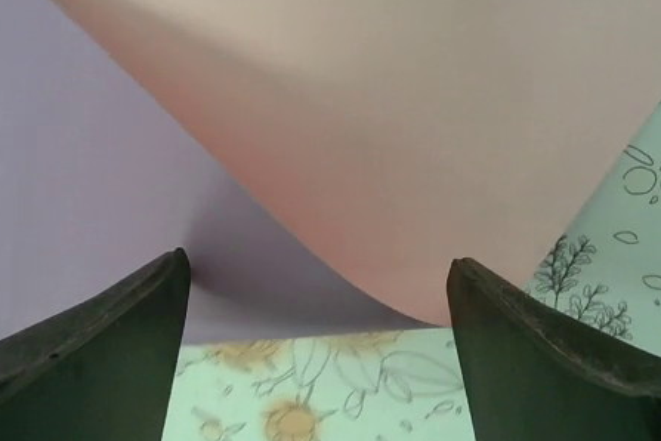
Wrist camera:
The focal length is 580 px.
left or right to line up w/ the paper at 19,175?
Left, no doubt.
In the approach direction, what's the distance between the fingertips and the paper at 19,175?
The paper at 19,175 is 51 millimetres ahead.
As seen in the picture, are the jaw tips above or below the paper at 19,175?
In the picture, the jaw tips are below the paper at 19,175.
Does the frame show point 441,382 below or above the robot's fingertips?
Point 441,382 appears below the robot's fingertips in the frame.
